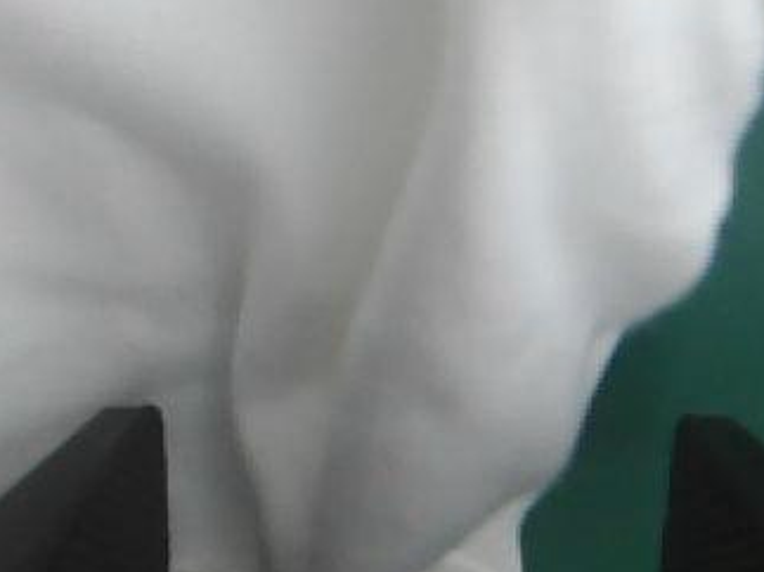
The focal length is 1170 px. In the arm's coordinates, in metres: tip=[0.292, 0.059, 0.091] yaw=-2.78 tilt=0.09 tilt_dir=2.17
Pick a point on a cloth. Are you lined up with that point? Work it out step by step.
Cloth: pixel (261, 55)
Going straight down, the gripper lands at: (417, 495)
Error right in the image ≈ -0.015 m
Error up in the image ≈ 0.045 m
Image right, in the arm's axes = (cos(yaw), sin(yaw)) = (cos(-2.78), sin(-2.78)) = (-0.935, -0.354)
Image up, in the arm's axes = (-sin(yaw), cos(yaw)) = (0.354, -0.935)
Move = error right × image right + error up × image up = -0.015 × (-0.935, -0.354) + 0.045 × (0.354, -0.935) = (0.030, -0.037) m
Target = tip + move = (0.292, 0.059) + (0.030, -0.037) = (0.322, 0.022) m
Length of the move = √(0.030² + (-0.037)²) = 0.048 m
Lined up (within 0.02 m)? 0.048 ≥ 0.02, so no
